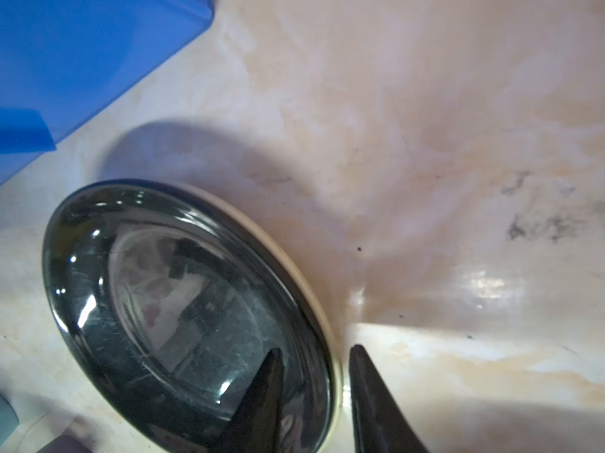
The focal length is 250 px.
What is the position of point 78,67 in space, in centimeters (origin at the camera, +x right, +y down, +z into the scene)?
(-7.1, -4.7, 8.3)

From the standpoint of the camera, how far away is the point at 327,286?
0.11m

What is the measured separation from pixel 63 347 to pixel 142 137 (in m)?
0.21

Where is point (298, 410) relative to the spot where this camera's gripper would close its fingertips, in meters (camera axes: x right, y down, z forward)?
(-0.006, 0.028, 0.018)

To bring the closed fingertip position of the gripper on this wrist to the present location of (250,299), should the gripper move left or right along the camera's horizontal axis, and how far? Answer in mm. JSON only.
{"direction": "left", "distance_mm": 27}

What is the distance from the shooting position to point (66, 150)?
140 mm

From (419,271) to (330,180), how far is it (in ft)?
0.15

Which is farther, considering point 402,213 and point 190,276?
point 190,276

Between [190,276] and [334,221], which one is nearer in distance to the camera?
[334,221]

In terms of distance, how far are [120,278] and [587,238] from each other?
0.626 feet

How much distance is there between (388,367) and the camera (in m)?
0.11

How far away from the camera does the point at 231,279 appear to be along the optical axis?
0.373 feet

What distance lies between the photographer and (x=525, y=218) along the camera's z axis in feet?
0.24

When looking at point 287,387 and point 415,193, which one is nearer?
point 415,193

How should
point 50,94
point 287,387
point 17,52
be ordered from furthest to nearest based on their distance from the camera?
point 287,387 → point 50,94 → point 17,52

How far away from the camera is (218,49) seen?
9.2 centimetres

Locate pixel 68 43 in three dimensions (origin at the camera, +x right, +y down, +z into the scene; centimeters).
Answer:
(-6.4, -4.7, 7.1)

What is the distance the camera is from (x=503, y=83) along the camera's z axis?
0.07m

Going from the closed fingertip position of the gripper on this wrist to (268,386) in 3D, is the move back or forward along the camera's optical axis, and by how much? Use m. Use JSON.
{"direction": "back", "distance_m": 0.020}

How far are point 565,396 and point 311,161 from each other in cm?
12.0

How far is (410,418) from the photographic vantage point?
0.381ft

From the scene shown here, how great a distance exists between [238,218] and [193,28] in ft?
0.21

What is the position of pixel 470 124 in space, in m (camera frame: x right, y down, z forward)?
(0.050, -0.028, 0.071)

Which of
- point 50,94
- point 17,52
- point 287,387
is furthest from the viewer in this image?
point 287,387

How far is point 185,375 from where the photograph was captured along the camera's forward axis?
0.15 m

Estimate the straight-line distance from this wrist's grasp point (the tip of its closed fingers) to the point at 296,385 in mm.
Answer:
24

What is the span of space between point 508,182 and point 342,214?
0.173ft
